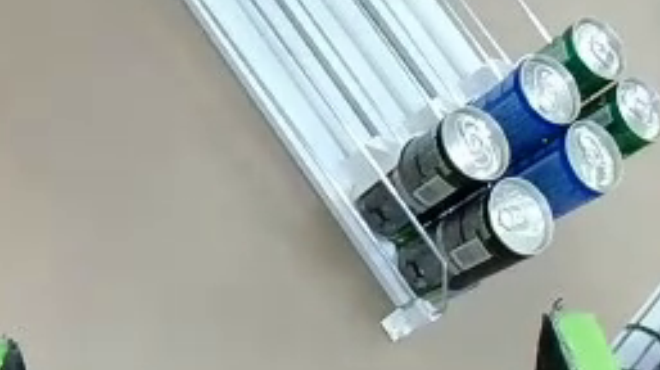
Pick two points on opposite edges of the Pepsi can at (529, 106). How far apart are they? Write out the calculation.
Physical span ~ 5.2 cm
Edge pixels: (504, 77), (555, 135)
Apparent span = sqrt((555 - 504)**2 + (135 - 77)**2) = 77 px
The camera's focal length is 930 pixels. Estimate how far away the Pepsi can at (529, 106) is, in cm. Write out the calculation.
Distance = focal length * physical span / apparent span = 930 * 5.2 / 77 = 62.8 cm
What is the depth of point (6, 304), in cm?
54.4
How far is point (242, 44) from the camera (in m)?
0.69
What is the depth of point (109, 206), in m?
0.60
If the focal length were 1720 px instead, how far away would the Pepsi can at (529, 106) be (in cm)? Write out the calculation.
Distance = focal length * physical span / apparent span = 1720 * 5.2 / 77 = 116.2 cm
